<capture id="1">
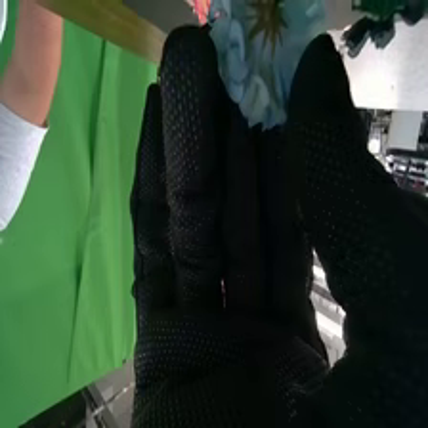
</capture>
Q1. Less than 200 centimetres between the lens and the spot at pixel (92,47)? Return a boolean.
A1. true

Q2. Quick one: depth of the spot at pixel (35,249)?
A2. Estimated at 84.5 centimetres.

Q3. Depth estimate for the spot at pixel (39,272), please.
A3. I'd say 87.0 centimetres.

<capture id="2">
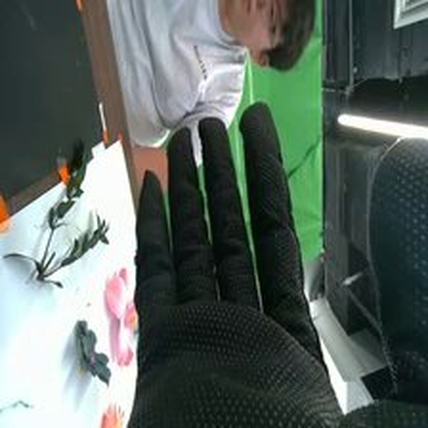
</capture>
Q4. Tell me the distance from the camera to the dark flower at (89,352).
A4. Its depth is about 21.7 centimetres.

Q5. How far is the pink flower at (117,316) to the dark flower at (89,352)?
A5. Roughly 7.2 centimetres.

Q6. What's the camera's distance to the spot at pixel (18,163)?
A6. Around 17.3 centimetres.

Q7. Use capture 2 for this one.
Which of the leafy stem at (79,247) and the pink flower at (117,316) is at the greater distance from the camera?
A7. The more distant is the pink flower.

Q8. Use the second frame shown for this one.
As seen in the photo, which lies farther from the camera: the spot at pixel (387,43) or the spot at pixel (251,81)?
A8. That's the spot at pixel (387,43).

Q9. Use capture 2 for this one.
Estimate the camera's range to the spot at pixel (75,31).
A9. It's about 28.5 centimetres away.

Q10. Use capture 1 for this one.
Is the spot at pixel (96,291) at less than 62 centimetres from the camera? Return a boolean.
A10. false

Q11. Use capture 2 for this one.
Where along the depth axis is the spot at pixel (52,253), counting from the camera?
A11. 19.6 centimetres, roughly.

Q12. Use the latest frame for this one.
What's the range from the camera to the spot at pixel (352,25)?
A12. Maybe 214.5 centimetres.

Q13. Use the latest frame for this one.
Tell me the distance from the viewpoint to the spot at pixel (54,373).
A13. It's 18.3 centimetres away.

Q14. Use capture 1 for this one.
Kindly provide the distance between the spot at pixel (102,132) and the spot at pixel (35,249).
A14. Estimated: 36.3 centimetres.

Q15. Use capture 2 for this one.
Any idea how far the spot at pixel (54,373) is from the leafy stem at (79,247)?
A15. Straight line: 7.8 centimetres.

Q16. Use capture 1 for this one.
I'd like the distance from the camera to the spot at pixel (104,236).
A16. The spot at pixel (104,236) sits about 99.9 centimetres away.

